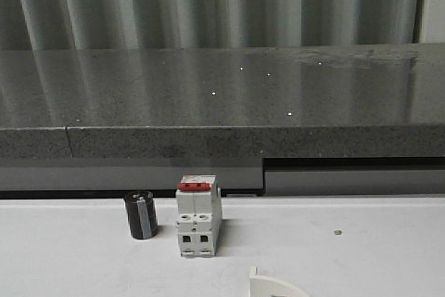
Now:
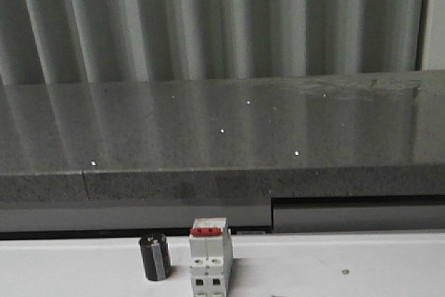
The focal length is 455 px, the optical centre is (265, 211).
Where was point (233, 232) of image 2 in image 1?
[223, 194]
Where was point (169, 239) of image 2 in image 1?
[156, 201]
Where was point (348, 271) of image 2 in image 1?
[340, 232]
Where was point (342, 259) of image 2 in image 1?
[335, 220]
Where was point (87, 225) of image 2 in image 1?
[71, 185]
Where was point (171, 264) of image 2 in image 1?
[158, 223]
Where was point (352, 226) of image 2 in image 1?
[346, 191]
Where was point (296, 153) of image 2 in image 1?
[289, 114]
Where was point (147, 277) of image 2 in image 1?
[132, 235]
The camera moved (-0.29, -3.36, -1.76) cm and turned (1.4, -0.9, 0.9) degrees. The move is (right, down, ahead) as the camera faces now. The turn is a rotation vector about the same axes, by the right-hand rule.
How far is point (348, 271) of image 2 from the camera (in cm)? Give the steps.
In image 1: (340, 232)
Lens distortion: small
Corrected for the turn = (340, 232) rotated by (-1.4, 0.9, -0.9) degrees = (348, 242)
Disparity in y = 242 - 271 = -29 px
Pixels from centre = 242 - 211 = 31 px
Depth = (focal length * move down - pixels from centre * move ahead) / disparity = (455 * (-3.36) - 31 * (-1.76)) / (-29) = (-1528.8 - (-54.56)) / (-29) = -1474.24 / (-29) = 50.8 cm
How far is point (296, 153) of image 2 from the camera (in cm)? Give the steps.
In image 1: (289, 114)
Lens distortion: small
Corrected for the turn = (289, 114) rotated by (-1.4, 0.9, -0.9) degrees = (295, 125)
Disparity in y = 125 - 153 = -28 px
Pixels from centre = 125 - 211 = -86 px
Depth = (focal length * move down - pixels from centre * move ahead) / disparity = (455 * (-3.36) - (-86) * (-1.76)) / (-28) = (-1528.8 - 151.36) / (-28) = -1680.16 / (-28) = 60.0 cm
